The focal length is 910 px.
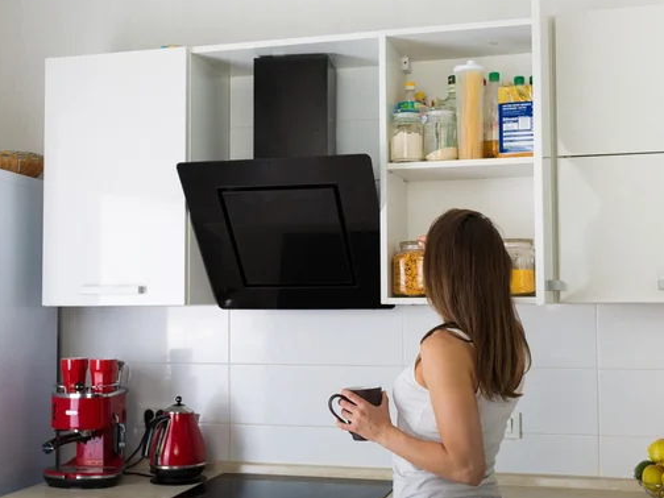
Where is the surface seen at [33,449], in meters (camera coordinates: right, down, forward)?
(-0.91, 0.61, 2.79)

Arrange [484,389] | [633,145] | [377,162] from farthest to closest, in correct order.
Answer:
[377,162] → [633,145] → [484,389]

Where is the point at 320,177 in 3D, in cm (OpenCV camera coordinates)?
(-3, -19, 243)

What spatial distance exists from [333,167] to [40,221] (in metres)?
1.03

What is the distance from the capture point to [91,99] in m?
2.63

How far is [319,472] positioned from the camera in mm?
2720

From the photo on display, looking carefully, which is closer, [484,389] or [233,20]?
[484,389]

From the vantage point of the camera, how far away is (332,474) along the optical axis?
8.90 ft

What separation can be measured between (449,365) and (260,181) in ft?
3.15

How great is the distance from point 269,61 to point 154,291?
728 millimetres

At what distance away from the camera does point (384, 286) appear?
2388 millimetres

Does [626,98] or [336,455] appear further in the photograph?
[336,455]

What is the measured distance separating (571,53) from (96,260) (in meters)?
1.41

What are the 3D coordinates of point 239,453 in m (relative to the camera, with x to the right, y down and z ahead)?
(-0.29, 0.63, 2.81)

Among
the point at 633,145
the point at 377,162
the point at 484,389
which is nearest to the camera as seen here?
the point at 484,389

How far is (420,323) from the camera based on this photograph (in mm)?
2669

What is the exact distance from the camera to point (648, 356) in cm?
250

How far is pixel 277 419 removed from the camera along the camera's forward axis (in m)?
2.78

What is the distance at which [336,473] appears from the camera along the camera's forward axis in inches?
107

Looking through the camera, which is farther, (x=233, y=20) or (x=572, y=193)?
(x=233, y=20)

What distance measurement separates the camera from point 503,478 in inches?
101

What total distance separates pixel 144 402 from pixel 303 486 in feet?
2.06

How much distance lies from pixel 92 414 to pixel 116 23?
127cm
